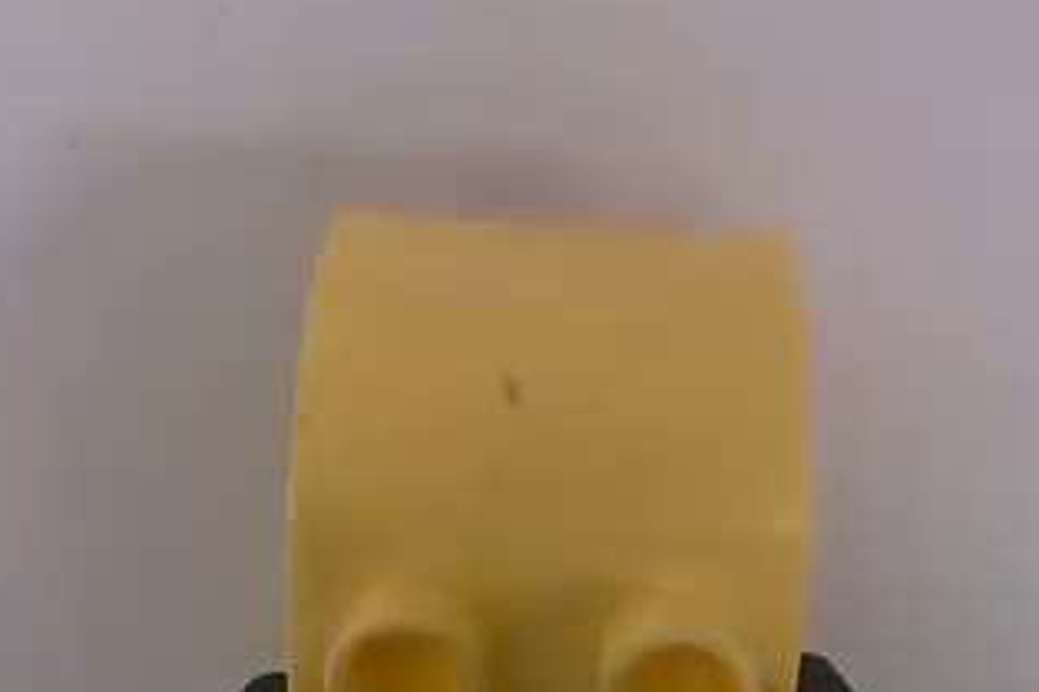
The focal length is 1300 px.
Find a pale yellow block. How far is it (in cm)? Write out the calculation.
Position in the image: (550, 478)
Opposite edges: (293, 595), (803, 616)
Size in the image = √((803 − 293)² + (616 − 595)²) = 510 px
True size ≈ 3.2 cm
Depth = focal length × true size ÷ size in the image = 1300 × 3.2 ÷ 510 = 8.2 cm
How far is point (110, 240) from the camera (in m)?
0.110
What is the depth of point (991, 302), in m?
0.110
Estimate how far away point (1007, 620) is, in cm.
11.1
